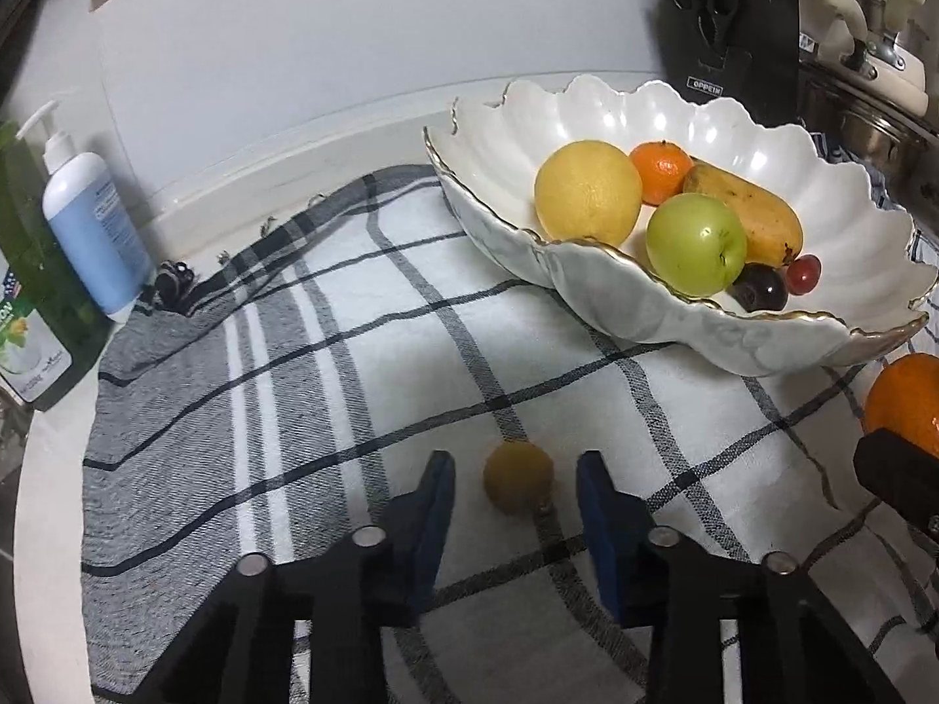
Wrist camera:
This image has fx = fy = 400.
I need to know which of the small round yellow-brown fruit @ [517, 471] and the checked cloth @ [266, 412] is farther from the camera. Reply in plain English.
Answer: The checked cloth, by depth.
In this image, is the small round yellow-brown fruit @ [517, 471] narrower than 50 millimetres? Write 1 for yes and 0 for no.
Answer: 1
